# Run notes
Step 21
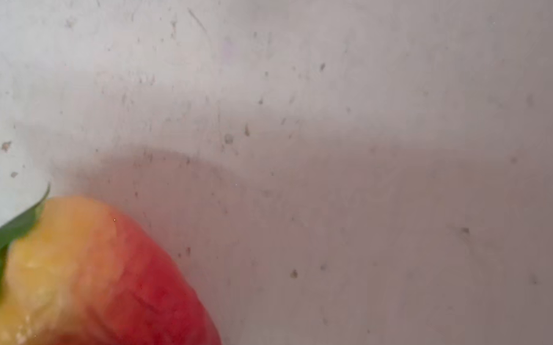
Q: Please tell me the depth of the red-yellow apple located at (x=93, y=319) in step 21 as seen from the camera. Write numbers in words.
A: Three inches
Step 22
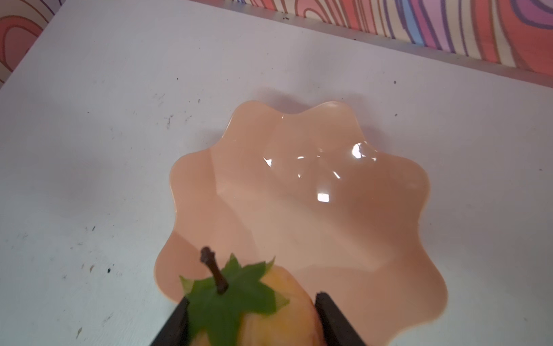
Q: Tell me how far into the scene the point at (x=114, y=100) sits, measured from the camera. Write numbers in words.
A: Thirteen inches
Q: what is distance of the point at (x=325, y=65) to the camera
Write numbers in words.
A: Thirteen inches
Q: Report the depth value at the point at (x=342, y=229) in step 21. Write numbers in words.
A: Five inches
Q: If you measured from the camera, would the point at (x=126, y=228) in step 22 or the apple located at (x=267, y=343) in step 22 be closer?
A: The apple located at (x=267, y=343) in step 22
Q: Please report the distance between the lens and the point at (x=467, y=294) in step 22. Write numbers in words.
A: Ten inches
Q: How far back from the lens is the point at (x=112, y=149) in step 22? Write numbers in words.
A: Twelve inches
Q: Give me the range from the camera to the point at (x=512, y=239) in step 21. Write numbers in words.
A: Six inches
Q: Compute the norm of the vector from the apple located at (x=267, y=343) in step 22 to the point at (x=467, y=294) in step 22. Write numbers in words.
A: Eleven inches
